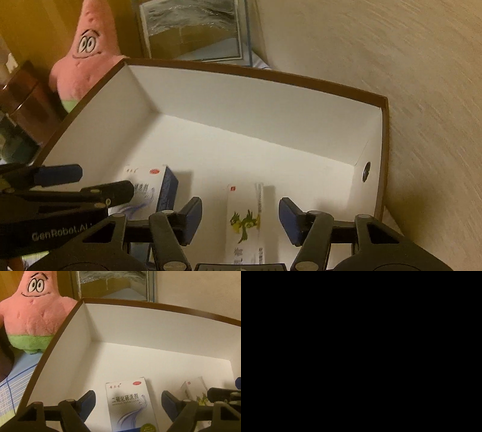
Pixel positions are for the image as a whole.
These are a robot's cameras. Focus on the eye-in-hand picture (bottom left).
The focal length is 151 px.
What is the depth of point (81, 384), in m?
0.273
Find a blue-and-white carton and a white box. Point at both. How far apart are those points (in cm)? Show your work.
Blue-and-white carton: pixel (132, 406), depth ≈ 21.0 cm
White box: pixel (173, 325), depth ≈ 26.4 cm
Gap in the image plane ≈ 15.0 cm
Depth gap = 26.4 - 21.0 = 5.4 cm
Distance = √(gap in the image plane² + depth gap²) = √(15.0² + 5.4²) = 15.9 cm
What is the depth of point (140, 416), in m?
0.201
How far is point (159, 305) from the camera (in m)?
0.238
